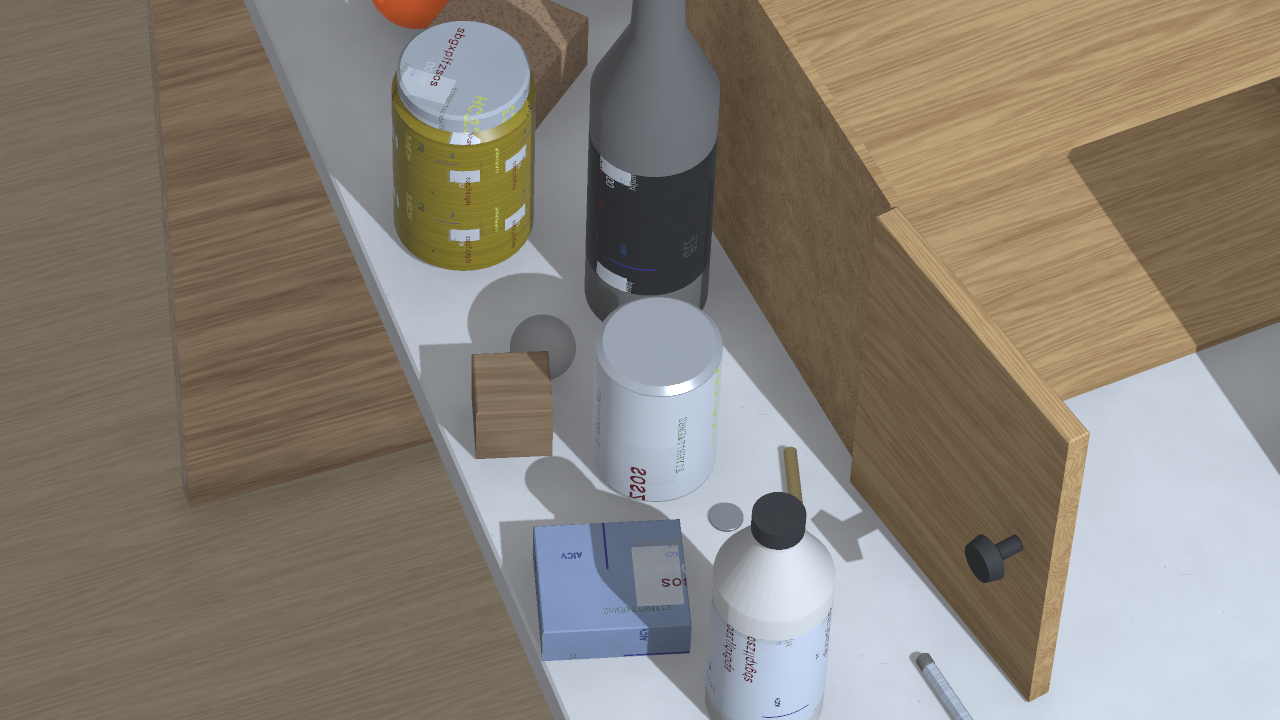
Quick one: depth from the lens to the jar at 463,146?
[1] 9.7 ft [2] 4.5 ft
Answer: 1
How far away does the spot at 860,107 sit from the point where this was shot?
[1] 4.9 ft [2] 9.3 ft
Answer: 2
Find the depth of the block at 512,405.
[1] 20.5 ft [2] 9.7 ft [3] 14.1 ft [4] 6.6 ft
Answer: 2
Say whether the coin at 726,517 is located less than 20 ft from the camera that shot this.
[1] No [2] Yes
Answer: 2
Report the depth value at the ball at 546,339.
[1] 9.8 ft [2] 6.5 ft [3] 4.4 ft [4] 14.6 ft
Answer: 1
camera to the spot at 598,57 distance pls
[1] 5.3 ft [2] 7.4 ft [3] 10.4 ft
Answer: 3
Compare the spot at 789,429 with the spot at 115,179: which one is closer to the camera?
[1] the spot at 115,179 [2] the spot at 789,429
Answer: 2
